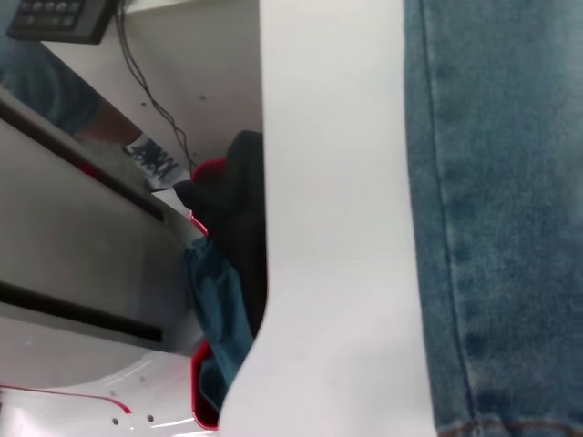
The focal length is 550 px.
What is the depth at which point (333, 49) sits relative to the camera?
0.275 metres

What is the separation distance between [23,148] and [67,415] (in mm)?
424

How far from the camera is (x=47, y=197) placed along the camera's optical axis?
0.502m

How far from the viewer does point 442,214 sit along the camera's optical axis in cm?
22.7

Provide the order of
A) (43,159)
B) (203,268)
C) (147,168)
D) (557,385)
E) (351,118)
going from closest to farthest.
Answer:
1. (557,385)
2. (351,118)
3. (43,159)
4. (203,268)
5. (147,168)

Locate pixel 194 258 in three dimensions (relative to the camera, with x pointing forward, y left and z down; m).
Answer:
(0.678, 0.127, 0.047)

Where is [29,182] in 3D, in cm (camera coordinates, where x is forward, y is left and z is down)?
(48.4, 23.3, -3.2)

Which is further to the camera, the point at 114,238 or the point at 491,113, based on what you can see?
the point at 114,238

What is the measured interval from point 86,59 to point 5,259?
362 millimetres

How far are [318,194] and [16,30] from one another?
580 millimetres

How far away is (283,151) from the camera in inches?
10.41

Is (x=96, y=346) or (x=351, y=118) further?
(x=96, y=346)

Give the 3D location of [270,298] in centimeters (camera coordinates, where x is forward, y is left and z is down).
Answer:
(24.2, 1.2, 3.4)

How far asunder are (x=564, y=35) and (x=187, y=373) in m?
0.602

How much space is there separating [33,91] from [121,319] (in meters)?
0.434

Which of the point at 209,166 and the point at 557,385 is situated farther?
the point at 209,166

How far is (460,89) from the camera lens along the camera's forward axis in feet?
0.792

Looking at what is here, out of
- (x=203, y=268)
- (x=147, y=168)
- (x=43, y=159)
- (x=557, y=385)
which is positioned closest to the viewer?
(x=557, y=385)

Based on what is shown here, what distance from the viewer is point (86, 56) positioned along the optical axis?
0.710 meters

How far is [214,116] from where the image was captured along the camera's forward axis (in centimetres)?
82.4

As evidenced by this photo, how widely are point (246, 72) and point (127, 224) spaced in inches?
10.39

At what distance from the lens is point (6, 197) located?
0.456 m

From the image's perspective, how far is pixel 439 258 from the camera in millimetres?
222
